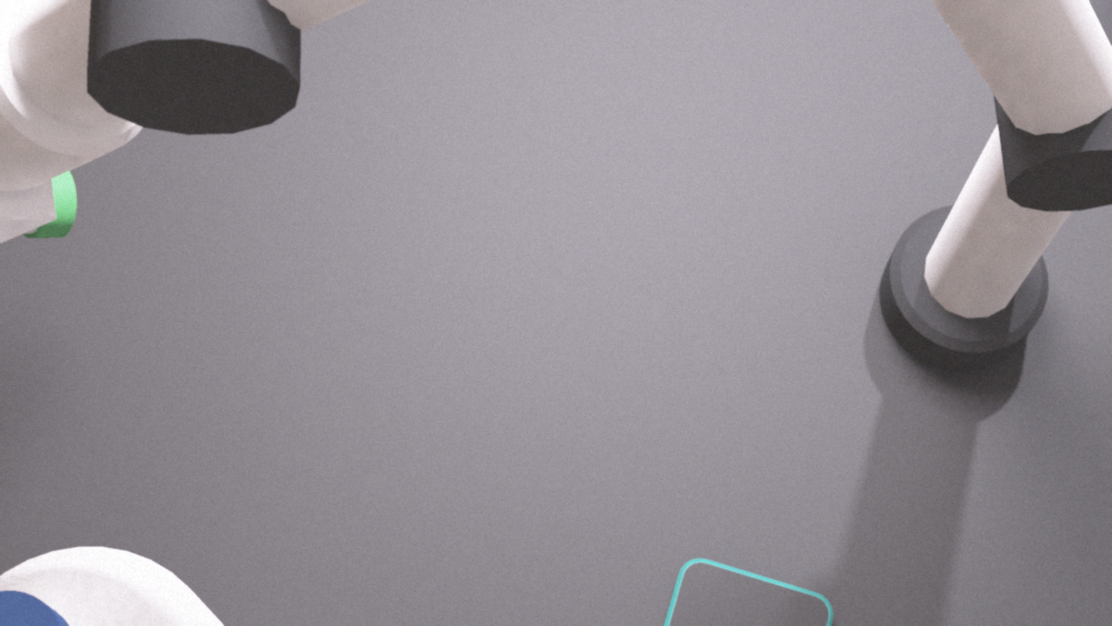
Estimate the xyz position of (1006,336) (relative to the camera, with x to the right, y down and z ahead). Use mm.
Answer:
(196, 10, 791)

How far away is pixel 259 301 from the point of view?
83.1 centimetres

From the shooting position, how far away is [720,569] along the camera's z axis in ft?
2.564

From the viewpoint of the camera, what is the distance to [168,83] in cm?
45.6

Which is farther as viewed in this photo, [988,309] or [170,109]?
[988,309]

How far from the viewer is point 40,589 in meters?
0.512

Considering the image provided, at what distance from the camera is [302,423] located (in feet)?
2.661

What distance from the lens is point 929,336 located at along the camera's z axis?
79.3cm

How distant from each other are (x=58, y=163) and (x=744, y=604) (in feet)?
1.229

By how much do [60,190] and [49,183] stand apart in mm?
160

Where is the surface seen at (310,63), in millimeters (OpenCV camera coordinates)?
(-118, -119, 872)

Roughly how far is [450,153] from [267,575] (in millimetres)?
215

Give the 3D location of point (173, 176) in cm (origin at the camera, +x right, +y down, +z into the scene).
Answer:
(-17.9, -6.4, 85.2)

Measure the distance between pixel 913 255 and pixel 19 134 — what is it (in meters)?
0.426

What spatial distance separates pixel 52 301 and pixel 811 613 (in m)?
0.369

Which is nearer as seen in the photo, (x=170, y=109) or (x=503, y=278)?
(x=170, y=109)

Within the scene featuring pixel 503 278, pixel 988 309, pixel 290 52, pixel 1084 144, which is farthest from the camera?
pixel 503 278

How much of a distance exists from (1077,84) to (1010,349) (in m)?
0.232

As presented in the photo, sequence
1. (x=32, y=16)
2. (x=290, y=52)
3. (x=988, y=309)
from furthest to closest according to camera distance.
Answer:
(x=988, y=309), (x=32, y=16), (x=290, y=52)

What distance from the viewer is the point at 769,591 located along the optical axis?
77.8cm

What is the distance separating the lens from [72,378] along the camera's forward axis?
2.683 feet

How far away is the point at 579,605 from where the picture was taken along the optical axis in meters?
0.784

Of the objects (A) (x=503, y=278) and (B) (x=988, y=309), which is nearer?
(B) (x=988, y=309)
